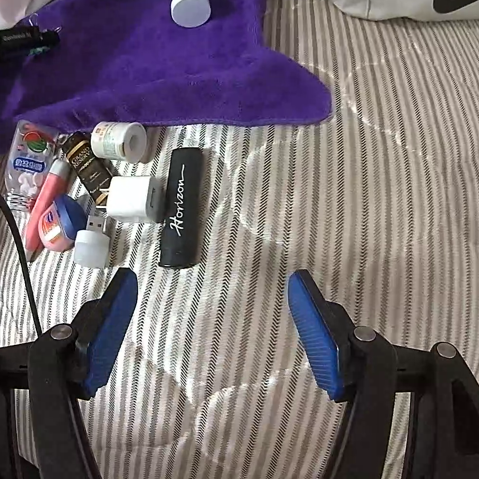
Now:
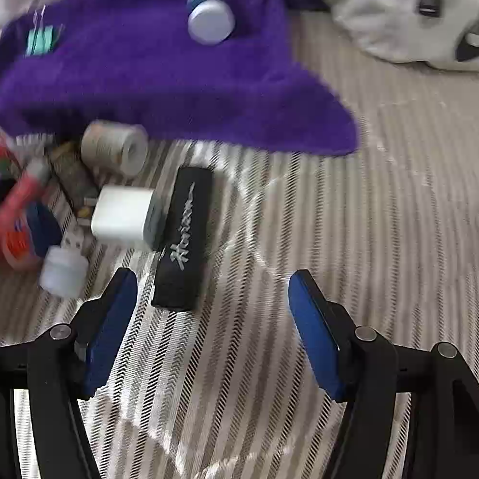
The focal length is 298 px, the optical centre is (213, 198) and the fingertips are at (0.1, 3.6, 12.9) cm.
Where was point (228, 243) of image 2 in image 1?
[216, 210]
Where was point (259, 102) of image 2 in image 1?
[234, 86]
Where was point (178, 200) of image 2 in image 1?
[173, 178]
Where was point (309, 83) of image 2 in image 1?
[278, 62]
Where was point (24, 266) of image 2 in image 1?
[59, 247]
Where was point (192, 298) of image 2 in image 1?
[190, 257]
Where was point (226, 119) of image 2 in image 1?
[208, 104]
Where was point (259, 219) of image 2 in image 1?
[241, 187]
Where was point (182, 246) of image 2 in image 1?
[178, 217]
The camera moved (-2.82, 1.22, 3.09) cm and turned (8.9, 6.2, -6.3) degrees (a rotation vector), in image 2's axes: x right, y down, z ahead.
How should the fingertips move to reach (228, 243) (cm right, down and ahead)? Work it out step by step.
Same point in image 1: (216, 210)
Lens distortion: small
With the camera's turn undone = (216, 210) rotated by (-8.9, -6.2, 6.3) degrees = (179, 256)
Parallax in x = 179 - 228 = -49 px
Pixels from centre = 179 - 213 = -34 px
Depth = (focal length × move right - pixels from centre × move ahead) / parallax = (298 × (-2.82) - (-34) × 3.09) / (-49) = (-840.36 - (-105.06)) / (-49) = -735.3 / (-49) = 15.0 cm
Right of the camera = (x - centre x) × depth / focal length = (228 - 213) × 15.0 / 298 = 0.8 cm
Down from the camera = (y - centre y) × depth / focal length = (243 - 198) × 15.0 / 298 = 2.3 cm
From the fingertips = (right, down, depth) - fingertips = (0.8, 2.3, 15.0) - (0.1, 3.6, 12.9) = (0.7, -1.3, 2.1) cm
Between the fingers? no
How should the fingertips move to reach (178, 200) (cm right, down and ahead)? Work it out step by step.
Same point in image 1: (173, 178)
Lens distortion: small
With the camera's turn undone = (173, 178) rotated by (-8.9, -6.2, 6.3) degrees = (139, 218)
Parallax in x = 139 - 178 = -39 px
Pixels from centre = 139 - 213 = -74 px
Depth = (focal length × move right - pixels from centre × move ahead) / parallax = (298 × (-2.82) - (-74) × 3.09) / (-39) = (-840.36 - (-228.66)) / (-39) = -611.7 / (-39) = 15.7 cm
Right of the camera = (x - centre x) × depth / focal length = (178 - 213) × 15.7 / 298 = -1.8 cm
Down from the camera = (y - centre y) × depth / focal length = (200 - 198) × 15.7 / 298 = 0.1 cm
From the fingertips = (right, down, depth) - fingertips = (-1.8, 0.1, 15.7) - (0.1, 3.6, 12.9) = (-1.9, -3.5, 2.8) cm
Between the fingers? no
